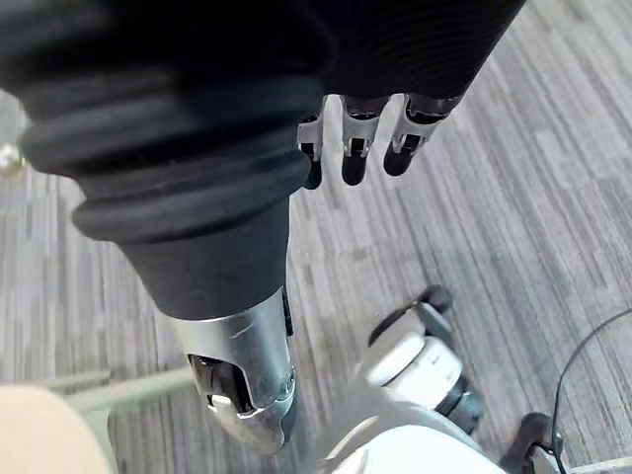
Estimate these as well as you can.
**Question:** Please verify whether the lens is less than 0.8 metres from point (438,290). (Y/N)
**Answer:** Y.

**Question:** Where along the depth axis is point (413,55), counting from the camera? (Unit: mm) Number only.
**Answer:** 62

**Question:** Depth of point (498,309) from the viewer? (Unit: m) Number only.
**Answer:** 0.604

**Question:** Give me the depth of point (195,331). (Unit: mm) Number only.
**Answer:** 101

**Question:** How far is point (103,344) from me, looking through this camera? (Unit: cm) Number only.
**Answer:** 75.2

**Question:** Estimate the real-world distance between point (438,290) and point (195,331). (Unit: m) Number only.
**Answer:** 0.618

